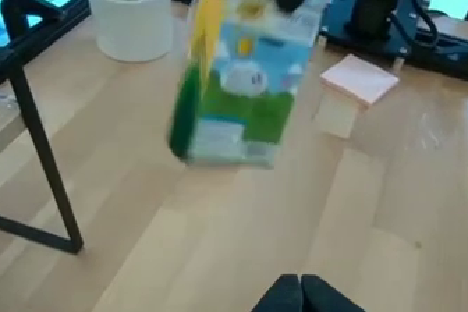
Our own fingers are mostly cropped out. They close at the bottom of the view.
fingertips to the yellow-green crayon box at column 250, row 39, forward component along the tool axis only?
18.1 centimeters.
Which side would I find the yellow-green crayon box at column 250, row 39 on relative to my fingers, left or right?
Left.
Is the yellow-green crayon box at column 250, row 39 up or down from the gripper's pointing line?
Up.
